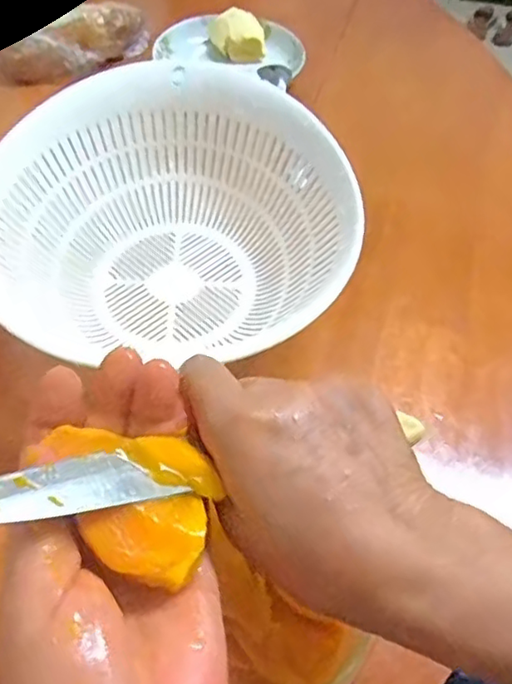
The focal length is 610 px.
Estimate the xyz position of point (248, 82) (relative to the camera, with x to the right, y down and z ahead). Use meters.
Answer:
(-0.006, -0.194, 0.462)

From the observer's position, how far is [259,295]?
444 mm

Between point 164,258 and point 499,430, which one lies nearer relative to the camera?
point 499,430

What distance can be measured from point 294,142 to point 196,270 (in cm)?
11.9

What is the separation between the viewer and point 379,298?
0.459 m

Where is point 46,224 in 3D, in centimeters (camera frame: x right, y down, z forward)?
(-15.2, -8.5, 44.3)

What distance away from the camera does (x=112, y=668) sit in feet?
0.608

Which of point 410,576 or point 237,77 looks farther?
point 237,77

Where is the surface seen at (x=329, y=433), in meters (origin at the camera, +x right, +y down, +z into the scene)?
(0.027, 0.034, 0.229)

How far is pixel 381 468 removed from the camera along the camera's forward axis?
230 mm

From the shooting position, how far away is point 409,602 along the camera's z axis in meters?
0.210

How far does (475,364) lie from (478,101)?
0.314 metres

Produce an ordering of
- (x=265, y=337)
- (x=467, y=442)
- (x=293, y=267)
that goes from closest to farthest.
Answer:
(x=265, y=337) < (x=467, y=442) < (x=293, y=267)

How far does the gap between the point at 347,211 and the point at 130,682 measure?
0.303 m

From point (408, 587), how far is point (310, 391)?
0.076 meters

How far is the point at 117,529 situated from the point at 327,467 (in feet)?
0.252

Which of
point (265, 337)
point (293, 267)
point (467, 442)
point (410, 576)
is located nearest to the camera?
point (410, 576)

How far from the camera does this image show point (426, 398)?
41.2cm

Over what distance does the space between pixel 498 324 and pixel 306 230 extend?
0.154m

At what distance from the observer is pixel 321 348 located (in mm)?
429

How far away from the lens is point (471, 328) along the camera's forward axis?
0.443 meters

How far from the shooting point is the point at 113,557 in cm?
20.8

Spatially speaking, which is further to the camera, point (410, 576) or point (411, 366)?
point (411, 366)
